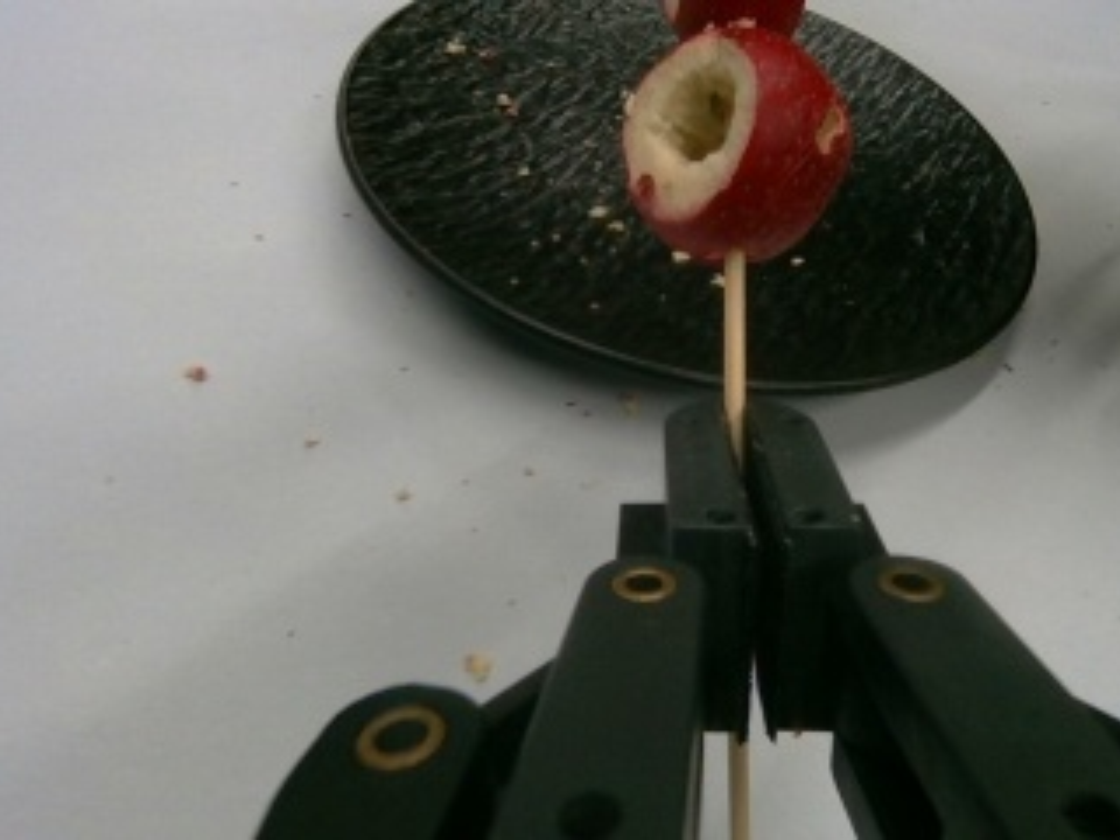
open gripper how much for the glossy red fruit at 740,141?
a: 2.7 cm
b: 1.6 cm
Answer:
a
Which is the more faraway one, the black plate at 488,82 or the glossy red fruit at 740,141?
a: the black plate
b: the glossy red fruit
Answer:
a
